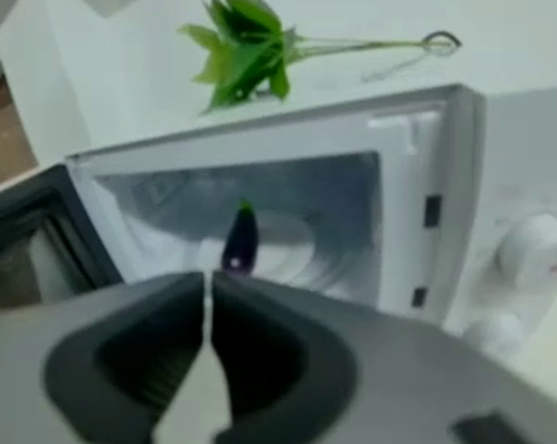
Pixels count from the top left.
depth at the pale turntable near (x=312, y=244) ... 35 centimeters.
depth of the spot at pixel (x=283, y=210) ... 42 centimeters.
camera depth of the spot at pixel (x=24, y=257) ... 20 centimeters.
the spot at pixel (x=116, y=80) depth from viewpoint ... 56 centimeters.
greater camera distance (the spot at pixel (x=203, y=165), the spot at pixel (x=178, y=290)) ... The spot at pixel (x=203, y=165).
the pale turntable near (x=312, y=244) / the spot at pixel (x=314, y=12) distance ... 46 centimeters.
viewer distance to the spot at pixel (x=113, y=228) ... 27 centimeters.
